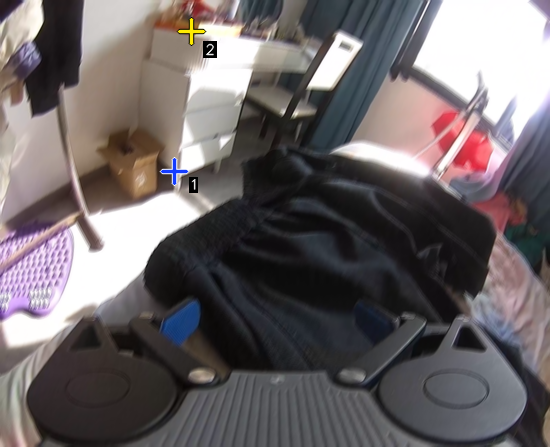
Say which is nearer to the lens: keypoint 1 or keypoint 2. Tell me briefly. The closer one is keypoint 2.
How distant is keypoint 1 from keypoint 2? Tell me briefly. About 696 mm.
